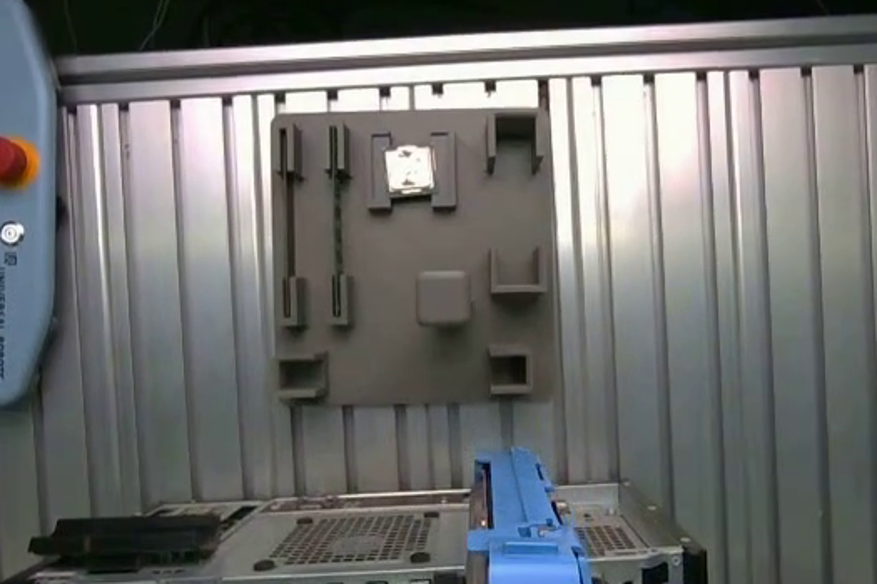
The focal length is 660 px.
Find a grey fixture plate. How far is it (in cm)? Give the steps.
Location: (411, 257)
Edge pixels: (409, 111), (415, 405)
Span in the image = sqrt((415 - 409)**2 + (405 - 111)**2) = 294 px
True span ~ 21.9 cm
Depth = focal length * true span / span in the image = 660 * 21.9 / 294 = 49.2 cm
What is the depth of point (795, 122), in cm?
49.9
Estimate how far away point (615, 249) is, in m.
0.500
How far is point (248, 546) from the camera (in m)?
0.380
